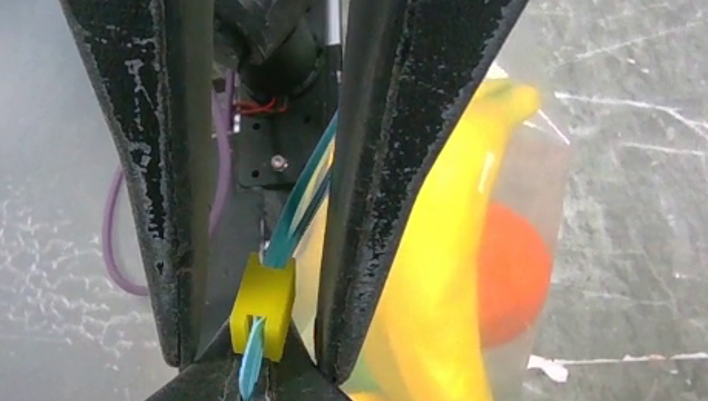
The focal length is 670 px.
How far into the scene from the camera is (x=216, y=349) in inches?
4.34

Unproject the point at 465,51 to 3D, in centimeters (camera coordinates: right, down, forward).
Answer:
(1.3, -1.8, 8.3)

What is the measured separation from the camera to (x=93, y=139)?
560 mm

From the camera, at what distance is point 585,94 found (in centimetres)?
48.2

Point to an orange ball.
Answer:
(515, 273)

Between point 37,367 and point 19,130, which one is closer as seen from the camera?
point 37,367

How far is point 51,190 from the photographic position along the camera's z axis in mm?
552

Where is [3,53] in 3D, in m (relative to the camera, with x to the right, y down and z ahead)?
(-0.339, -0.143, 0.622)

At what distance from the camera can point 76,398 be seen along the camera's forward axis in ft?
1.57

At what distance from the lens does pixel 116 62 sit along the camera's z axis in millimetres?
79

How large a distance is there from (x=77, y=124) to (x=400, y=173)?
0.54 m

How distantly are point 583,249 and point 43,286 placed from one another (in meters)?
0.41

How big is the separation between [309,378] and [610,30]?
46.3cm

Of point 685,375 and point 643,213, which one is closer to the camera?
point 685,375

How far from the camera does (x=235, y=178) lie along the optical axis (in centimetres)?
51.2

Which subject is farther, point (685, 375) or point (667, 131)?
point (667, 131)

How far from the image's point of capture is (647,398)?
0.41 metres

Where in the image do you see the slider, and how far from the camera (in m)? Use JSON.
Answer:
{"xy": [264, 312], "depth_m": 0.106}

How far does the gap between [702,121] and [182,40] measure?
1.479ft
